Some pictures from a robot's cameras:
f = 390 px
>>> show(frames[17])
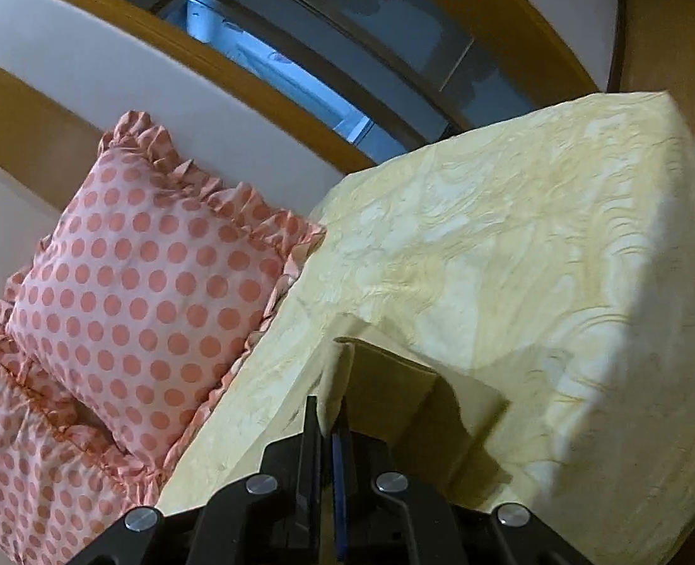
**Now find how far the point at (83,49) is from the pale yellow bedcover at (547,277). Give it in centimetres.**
89.0 cm

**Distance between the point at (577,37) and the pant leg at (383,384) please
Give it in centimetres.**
168.5 cm

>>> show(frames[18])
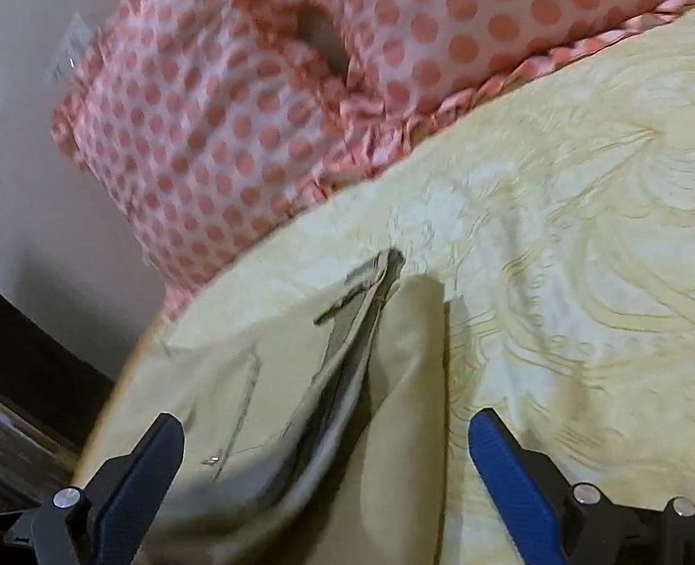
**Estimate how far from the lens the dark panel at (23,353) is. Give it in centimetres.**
86.0 cm

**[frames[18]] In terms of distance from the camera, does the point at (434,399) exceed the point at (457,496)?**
Yes

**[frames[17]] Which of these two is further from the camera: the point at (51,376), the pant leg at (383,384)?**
The point at (51,376)

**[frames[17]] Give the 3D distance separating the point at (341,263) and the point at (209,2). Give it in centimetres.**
247.2 cm

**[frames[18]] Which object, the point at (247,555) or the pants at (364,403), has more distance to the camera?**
The pants at (364,403)

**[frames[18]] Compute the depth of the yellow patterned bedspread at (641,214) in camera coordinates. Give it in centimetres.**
12.6 cm

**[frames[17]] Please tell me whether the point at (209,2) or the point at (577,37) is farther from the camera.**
The point at (209,2)

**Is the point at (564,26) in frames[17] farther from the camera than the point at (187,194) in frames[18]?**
Yes

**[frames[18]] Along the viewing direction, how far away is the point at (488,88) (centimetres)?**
32.0 cm

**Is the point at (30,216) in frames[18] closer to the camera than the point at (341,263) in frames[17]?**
No

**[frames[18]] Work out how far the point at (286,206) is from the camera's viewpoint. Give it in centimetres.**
47.6 cm

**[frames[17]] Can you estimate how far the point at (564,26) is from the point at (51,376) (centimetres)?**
188.0 cm

